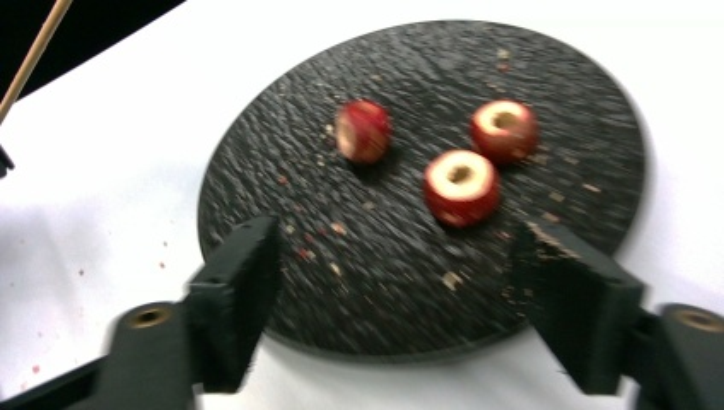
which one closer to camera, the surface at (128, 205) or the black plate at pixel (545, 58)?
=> black plate at pixel (545, 58)
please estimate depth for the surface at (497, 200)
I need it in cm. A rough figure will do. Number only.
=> 16
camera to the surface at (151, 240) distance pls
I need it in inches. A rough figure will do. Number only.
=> 9
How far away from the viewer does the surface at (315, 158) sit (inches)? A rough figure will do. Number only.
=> 8
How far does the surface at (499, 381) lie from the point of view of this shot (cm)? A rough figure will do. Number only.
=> 13
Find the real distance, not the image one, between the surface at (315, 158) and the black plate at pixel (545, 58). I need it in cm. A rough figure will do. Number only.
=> 13
